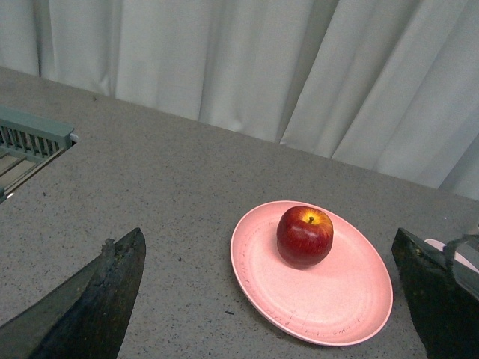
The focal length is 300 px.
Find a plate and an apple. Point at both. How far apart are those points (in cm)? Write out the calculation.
Plate: at (337, 300), depth: about 39.0 cm
Apple: at (304, 235), depth: about 37.6 cm
Gap across the image: about 9.9 cm
Depth gap = 39.0 - 37.6 = 1.4 cm
Distance = sqrt(gap across the image^2 + depth gap^2) = sqrt(9.9^2 + 1.4^2) = 10.0 cm
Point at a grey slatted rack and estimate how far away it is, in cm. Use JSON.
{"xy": [30, 146], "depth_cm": 58.5}
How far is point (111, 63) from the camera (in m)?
0.677
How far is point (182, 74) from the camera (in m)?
0.647
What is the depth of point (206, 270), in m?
0.390
